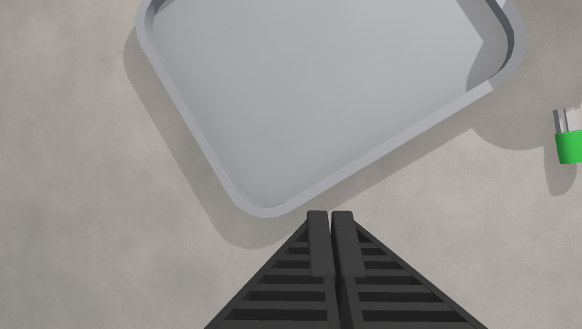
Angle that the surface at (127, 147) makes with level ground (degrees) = 0 deg
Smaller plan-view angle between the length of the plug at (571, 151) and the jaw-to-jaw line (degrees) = 80 deg
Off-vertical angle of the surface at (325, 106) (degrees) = 90 deg
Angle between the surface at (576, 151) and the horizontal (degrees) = 3 deg
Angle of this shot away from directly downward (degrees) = 12 deg
